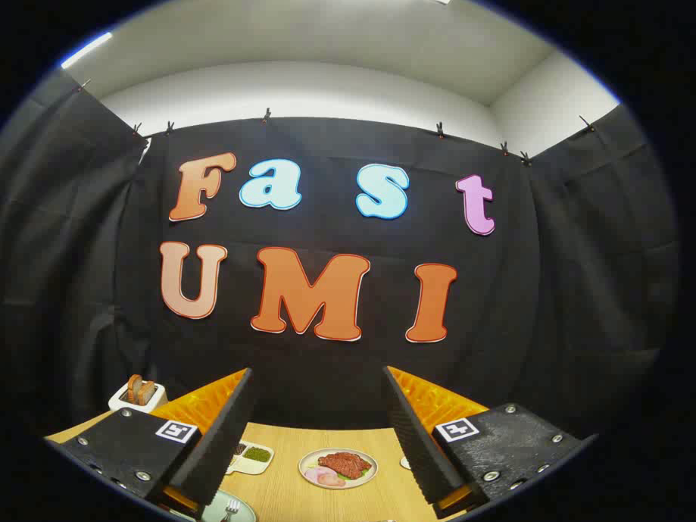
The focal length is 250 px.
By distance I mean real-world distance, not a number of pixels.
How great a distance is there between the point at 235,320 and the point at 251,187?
0.537 m

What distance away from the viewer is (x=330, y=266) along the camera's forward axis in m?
0.773

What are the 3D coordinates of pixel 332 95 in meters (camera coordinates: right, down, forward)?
(-0.047, -0.908, 0.935)

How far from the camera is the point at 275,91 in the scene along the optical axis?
0.915 meters

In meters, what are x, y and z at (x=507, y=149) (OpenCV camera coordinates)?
(0.818, -0.636, 0.927)

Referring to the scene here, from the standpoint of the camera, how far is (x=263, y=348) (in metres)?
0.741

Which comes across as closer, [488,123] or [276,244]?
[276,244]

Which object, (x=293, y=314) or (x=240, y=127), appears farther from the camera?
(x=240, y=127)

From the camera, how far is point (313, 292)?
76.3cm

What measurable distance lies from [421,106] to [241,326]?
1.373m

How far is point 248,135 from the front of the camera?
82.9 cm

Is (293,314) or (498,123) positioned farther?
(498,123)

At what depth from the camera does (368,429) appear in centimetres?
65.6

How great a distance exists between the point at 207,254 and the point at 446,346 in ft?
2.969

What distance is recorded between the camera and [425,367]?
2.467 feet

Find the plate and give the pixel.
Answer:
(242, 517)

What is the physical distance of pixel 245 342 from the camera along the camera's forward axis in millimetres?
741

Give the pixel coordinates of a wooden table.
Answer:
(285, 495)

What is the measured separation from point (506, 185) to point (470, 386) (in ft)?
3.031
